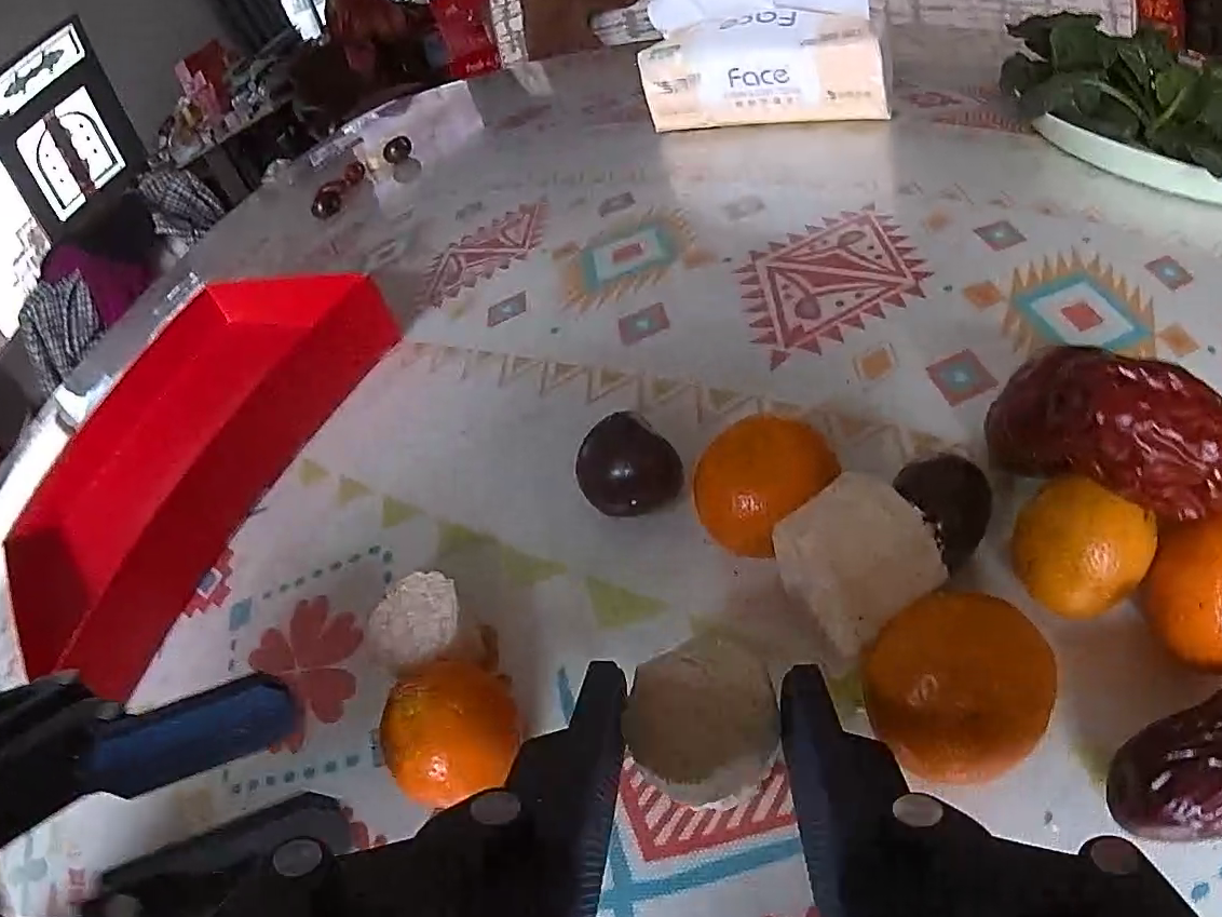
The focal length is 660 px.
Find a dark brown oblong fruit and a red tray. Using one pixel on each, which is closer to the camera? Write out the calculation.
Dark brown oblong fruit: pixel (626, 470), depth ≈ 16.3 cm
Red tray: pixel (140, 503), depth ≈ 25.9 cm
Compare the depths: 16.3 < 25.9
Closer: dark brown oblong fruit
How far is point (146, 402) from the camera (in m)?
0.329
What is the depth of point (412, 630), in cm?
15.0
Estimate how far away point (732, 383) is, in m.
0.202
